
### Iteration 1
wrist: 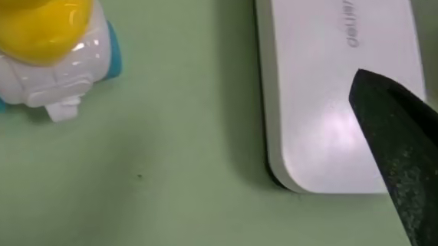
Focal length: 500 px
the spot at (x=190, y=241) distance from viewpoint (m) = 0.198

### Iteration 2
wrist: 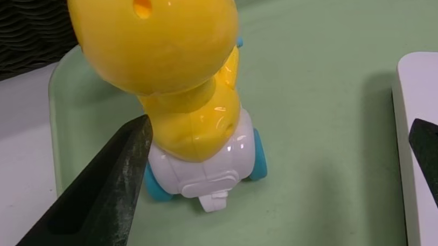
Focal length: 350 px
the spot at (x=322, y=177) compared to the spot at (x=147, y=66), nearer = spot at (x=147, y=66)

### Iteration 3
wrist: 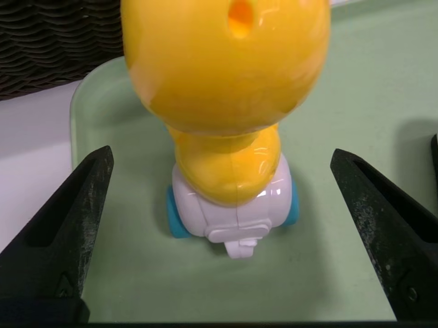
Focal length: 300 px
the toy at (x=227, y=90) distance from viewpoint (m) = 0.060
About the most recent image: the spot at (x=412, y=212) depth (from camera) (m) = 0.088
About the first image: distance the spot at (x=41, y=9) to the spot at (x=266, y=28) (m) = 0.095
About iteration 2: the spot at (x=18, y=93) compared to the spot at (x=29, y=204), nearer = spot at (x=29, y=204)
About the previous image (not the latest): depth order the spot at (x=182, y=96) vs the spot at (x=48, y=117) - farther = spot at (x=48, y=117)
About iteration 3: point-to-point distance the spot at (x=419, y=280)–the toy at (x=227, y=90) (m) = 0.067
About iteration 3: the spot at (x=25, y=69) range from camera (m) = 0.169
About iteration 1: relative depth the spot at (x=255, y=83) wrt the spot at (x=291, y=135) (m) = 0.032
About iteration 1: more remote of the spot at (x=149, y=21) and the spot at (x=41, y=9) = spot at (x=149, y=21)
